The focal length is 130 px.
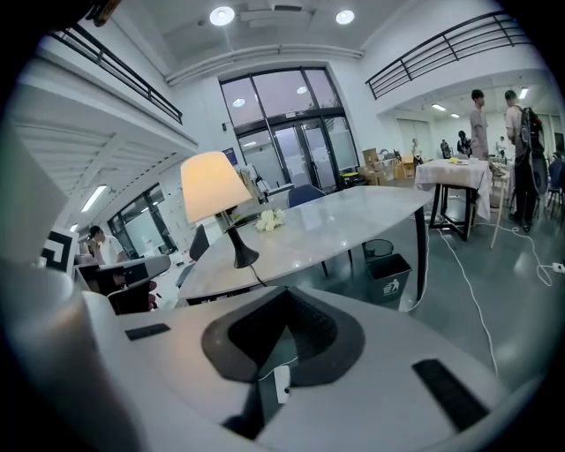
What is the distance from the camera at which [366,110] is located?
3221mm

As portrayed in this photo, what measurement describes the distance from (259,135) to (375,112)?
400.5 cm

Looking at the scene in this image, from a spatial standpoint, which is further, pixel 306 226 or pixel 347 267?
pixel 347 267

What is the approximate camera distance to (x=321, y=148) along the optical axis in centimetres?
367.4

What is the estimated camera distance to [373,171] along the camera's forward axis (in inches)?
127.74

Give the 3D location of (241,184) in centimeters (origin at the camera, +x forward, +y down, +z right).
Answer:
(37.9, -10.7, -13.4)

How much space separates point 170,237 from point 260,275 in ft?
16.077

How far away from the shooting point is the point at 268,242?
55.2 cm

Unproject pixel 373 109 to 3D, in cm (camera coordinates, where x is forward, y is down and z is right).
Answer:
(322.8, -382.0, 298.8)

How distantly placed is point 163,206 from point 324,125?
16.439ft

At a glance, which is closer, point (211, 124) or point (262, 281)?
point (262, 281)

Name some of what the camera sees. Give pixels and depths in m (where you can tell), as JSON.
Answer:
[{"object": "lamp", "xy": [215, 185], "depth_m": 0.318}, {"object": "small white switch", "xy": [281, 385]}]

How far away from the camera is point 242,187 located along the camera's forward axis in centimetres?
37.8

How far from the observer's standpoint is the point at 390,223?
1.198 ft

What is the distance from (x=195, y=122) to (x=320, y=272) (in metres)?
4.437

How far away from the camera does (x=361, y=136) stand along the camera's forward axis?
340.4 centimetres

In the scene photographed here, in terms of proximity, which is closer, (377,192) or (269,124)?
(377,192)

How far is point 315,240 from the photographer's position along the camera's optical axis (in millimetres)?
444
